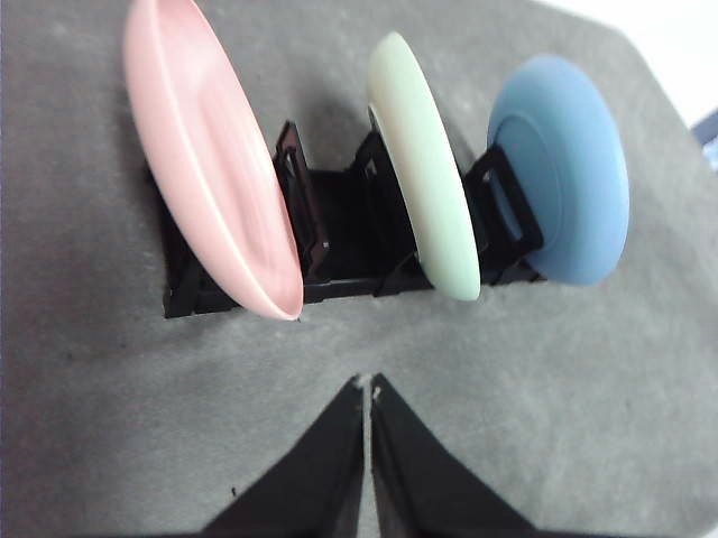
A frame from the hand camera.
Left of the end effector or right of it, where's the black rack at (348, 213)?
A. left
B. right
A

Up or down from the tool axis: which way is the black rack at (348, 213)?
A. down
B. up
A

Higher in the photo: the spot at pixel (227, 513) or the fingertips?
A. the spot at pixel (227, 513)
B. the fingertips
B

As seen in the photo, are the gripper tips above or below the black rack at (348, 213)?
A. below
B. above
A

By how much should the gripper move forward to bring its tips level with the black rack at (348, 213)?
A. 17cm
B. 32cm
B

